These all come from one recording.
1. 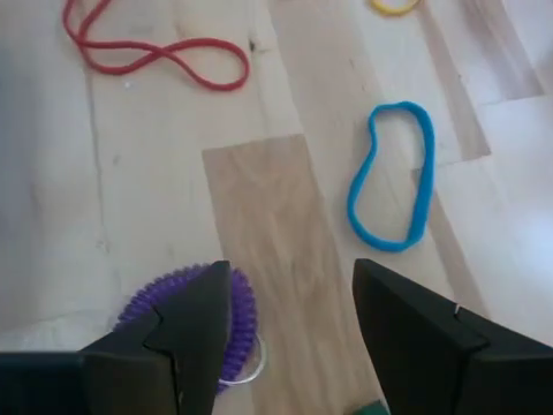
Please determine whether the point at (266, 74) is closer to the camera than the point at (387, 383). Nope
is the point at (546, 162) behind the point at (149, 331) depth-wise Yep
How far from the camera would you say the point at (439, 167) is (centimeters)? 17
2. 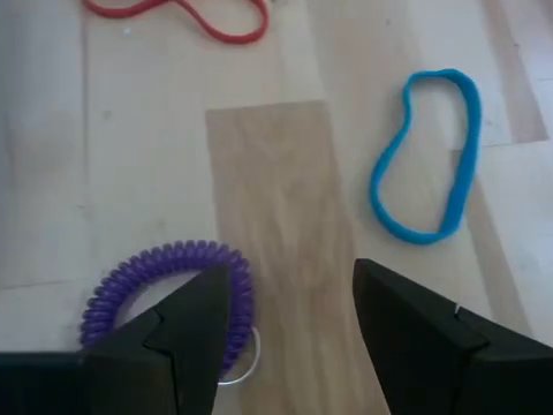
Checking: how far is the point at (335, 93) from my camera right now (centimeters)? 15
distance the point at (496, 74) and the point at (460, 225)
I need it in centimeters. 7
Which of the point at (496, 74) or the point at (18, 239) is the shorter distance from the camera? point at (18, 239)
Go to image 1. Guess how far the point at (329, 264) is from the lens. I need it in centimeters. 15
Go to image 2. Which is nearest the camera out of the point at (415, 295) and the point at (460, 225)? point at (415, 295)
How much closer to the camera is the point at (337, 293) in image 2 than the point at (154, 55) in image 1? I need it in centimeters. 4
